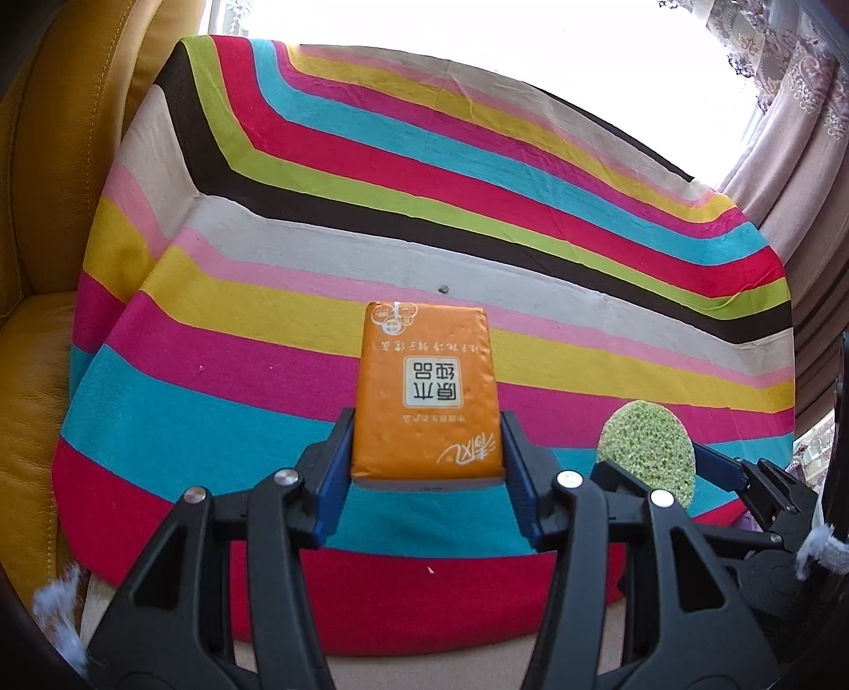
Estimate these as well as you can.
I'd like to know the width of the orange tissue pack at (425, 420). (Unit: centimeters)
4.8 centimeters
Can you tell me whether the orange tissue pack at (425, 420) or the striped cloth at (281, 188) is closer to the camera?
The orange tissue pack
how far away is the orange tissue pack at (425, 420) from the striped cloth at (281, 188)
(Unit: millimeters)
278 millimeters
